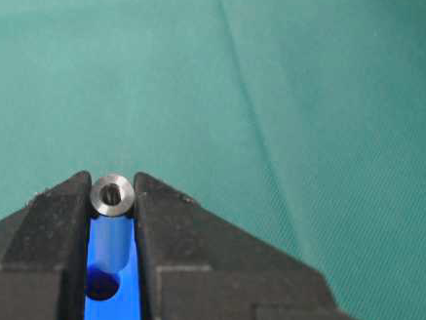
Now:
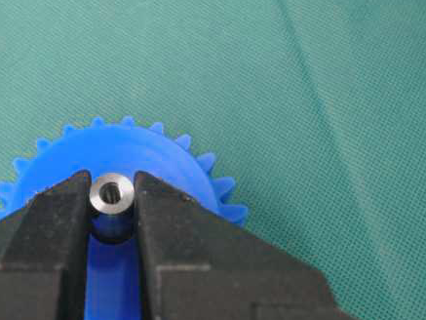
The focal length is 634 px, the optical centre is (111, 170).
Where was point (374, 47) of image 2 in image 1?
[322, 131]
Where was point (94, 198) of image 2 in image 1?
moved
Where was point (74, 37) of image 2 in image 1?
[71, 119]
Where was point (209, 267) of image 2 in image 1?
on the gripper
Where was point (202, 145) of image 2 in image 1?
hidden
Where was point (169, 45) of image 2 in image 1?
[150, 127]
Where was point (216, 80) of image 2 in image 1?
[189, 158]
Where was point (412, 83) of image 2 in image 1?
[353, 162]
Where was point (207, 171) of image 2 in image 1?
hidden
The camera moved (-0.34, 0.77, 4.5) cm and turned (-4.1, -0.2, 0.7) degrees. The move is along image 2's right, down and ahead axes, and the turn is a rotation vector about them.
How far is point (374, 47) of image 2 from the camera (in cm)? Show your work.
In image 1: (322, 131)
Lens distortion: small
Without the rotation = (322, 131) rotated by (4.1, 0.2, -0.7) degrees = (325, 82)
Parallax in x = 325 - 374 = -49 px
Pixels from centre = 325 - 111 = 214 px
Depth = (focal length × move right - pixels from centre × move ahead) / parallax = (634 × (-0.34) - 214 × 4.5) / (-49) = (-215.56 - 963) / (-49) = -1178.56 / (-49) = 24.1 cm
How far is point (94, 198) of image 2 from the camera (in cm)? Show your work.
In image 1: it moved, so can't triangulate
Depth by eye ≈ 14.0 cm
